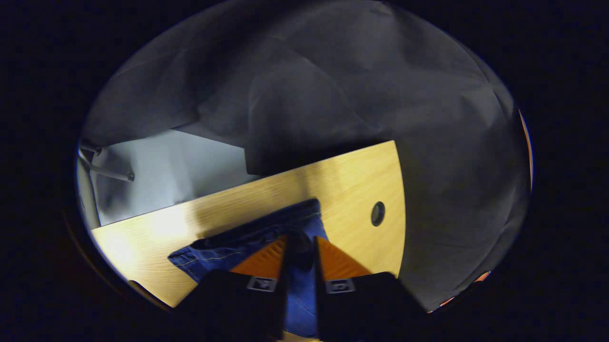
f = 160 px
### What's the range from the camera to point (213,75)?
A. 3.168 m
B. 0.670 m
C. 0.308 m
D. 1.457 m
C. 0.308 m

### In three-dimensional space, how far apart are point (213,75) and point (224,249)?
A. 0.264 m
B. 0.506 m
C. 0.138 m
B. 0.506 m

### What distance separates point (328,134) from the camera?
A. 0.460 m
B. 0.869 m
A. 0.460 m

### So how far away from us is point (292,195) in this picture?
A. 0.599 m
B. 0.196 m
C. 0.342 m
B. 0.196 m

